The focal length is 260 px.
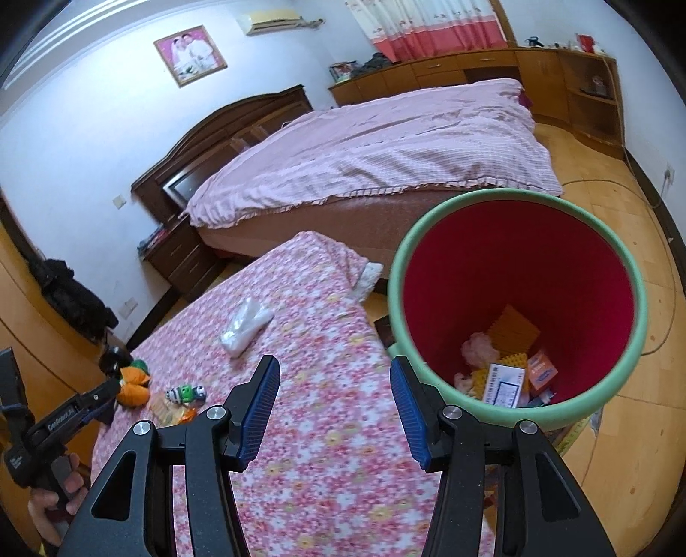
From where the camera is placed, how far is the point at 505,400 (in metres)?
0.27

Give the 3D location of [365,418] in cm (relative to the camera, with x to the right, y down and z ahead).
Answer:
(2.0, 9.1, 17.7)

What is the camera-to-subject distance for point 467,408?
143mm

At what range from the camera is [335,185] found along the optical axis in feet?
2.56

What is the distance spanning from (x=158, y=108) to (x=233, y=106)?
71.9 cm

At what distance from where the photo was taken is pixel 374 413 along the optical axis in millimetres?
177

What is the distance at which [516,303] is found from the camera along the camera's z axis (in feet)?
1.11

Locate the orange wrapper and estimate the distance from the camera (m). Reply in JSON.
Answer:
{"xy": [172, 412], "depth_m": 0.238}

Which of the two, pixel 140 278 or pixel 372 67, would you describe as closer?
pixel 140 278

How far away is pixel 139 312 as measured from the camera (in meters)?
1.69

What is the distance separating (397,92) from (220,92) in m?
1.87

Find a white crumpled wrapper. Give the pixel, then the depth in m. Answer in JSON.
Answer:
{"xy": [246, 325], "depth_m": 0.284}

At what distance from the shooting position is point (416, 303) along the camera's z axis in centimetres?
25.6

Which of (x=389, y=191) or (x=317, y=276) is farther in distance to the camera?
(x=389, y=191)

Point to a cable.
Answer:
(674, 300)

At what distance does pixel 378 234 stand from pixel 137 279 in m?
1.92

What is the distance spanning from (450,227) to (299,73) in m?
3.27

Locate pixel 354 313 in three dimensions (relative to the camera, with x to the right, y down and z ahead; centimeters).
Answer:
(1.7, 2.0, 26.0)

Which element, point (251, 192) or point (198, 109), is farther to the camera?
point (198, 109)

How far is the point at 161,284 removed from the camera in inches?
71.37
